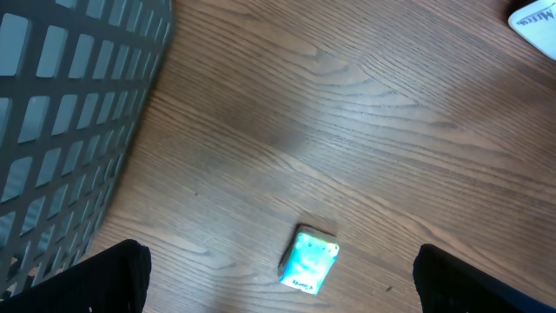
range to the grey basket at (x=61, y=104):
161mm
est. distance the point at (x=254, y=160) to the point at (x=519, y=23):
317mm
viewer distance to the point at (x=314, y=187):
348mm
